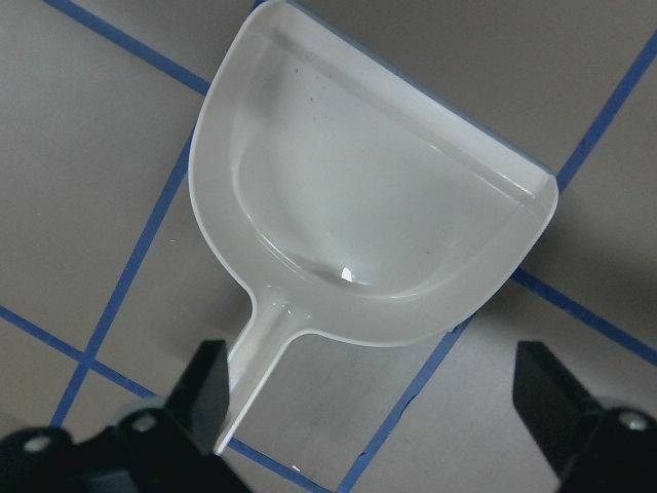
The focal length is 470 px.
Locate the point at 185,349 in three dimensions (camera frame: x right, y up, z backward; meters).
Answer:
(-0.120, -0.085, -0.386)

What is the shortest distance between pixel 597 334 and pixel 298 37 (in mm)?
304

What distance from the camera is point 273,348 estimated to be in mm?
333

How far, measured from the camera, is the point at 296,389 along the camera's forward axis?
37.9cm

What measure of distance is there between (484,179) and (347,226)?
99mm

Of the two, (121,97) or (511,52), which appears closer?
(511,52)

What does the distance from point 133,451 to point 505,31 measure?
346mm

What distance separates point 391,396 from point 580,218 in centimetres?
19.5

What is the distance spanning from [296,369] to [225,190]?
0.150 metres

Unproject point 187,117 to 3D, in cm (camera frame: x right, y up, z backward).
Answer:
(-11.0, 9.7, -36.0)

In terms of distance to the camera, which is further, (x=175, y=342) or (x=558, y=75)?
(x=175, y=342)

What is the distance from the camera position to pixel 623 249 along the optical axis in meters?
0.345

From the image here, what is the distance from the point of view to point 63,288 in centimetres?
38.9

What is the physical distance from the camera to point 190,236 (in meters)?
0.372

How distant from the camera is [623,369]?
14.02 inches

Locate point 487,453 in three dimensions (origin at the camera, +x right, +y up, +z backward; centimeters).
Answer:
(12.0, -16.3, -37.1)

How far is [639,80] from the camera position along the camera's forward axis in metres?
0.326

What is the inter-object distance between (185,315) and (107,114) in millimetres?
167

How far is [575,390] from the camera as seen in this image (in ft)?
0.367

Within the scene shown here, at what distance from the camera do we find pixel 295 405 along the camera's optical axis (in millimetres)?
381
